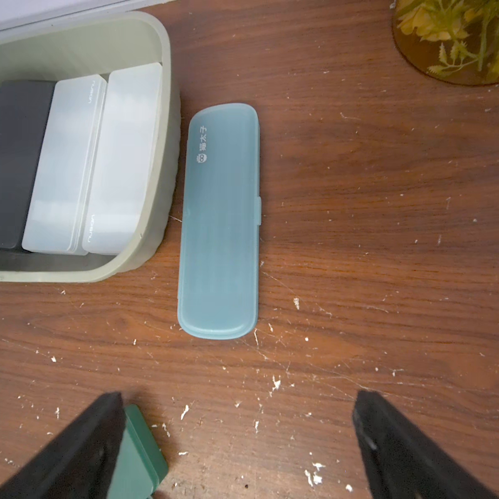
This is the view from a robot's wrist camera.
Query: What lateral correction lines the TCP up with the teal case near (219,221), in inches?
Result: 0.2 inches to the left.
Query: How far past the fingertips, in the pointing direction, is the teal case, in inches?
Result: 7.4 inches.
